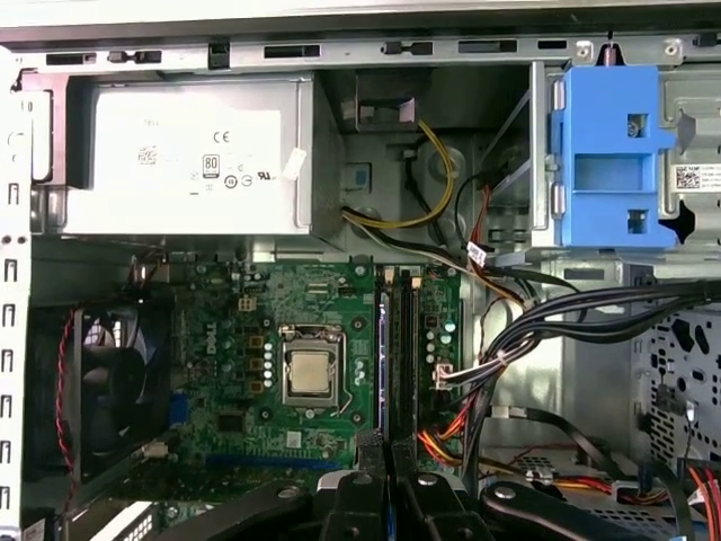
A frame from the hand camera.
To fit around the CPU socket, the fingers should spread 1.8 inches.
